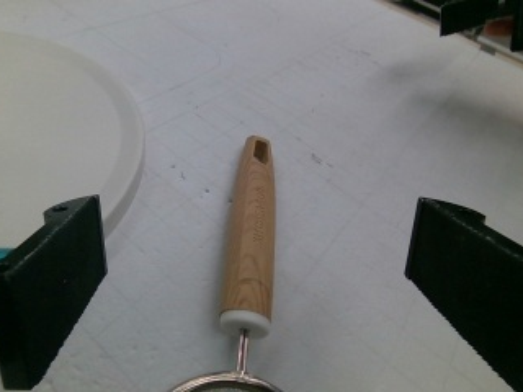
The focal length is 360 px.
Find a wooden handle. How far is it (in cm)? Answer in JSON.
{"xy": [255, 231], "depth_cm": 16.3}
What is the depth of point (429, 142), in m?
0.279
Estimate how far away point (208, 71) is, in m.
0.283
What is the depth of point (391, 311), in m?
0.171
